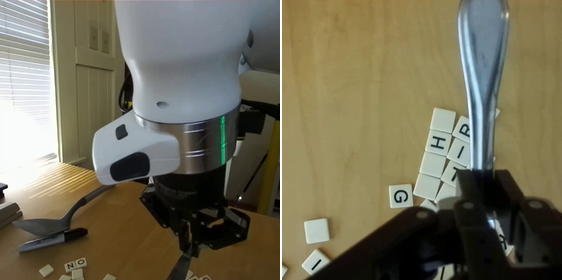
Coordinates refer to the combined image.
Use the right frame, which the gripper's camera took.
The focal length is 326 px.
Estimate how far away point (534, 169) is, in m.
0.273
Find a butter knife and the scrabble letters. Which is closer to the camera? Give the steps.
Butter knife: pixel (484, 57), depth ≈ 14.7 cm
Scrabble letters: pixel (433, 163), depth ≈ 27.2 cm
Compare the depths: 14.7 < 27.2
Closer to the camera: butter knife
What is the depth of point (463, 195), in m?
0.142
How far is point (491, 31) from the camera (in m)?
0.146
